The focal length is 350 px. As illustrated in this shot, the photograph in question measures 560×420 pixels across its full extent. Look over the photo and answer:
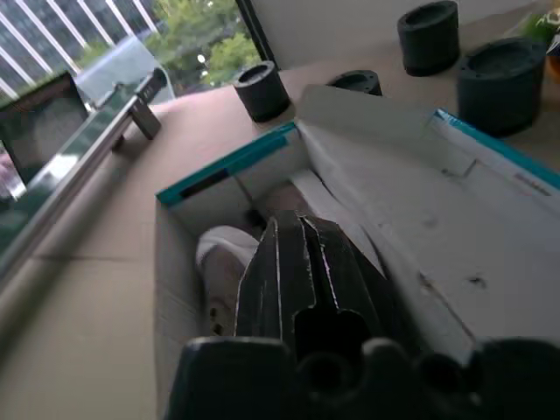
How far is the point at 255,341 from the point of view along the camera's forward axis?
5.8 cm

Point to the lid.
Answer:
(421, 200)

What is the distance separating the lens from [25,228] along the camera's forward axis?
431 mm

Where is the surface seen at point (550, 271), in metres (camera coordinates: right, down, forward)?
(0.098, 0.022, 0.121)

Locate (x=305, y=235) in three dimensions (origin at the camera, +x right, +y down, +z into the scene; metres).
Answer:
(0.007, 0.006, 0.078)

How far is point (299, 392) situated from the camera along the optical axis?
0.05 metres

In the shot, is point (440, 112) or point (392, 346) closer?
point (392, 346)

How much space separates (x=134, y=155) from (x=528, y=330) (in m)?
0.60

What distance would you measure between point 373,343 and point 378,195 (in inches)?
5.36

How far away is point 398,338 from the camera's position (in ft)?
0.21

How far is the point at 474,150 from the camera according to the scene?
181 mm

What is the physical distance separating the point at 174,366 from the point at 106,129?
518 mm

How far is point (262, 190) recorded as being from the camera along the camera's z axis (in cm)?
27.7

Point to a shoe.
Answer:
[226,253]

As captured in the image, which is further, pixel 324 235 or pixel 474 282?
pixel 474 282

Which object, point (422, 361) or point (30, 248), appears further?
point (30, 248)

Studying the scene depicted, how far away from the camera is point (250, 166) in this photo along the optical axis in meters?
0.27

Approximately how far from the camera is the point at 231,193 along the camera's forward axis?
0.900ft

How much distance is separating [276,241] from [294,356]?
24 mm
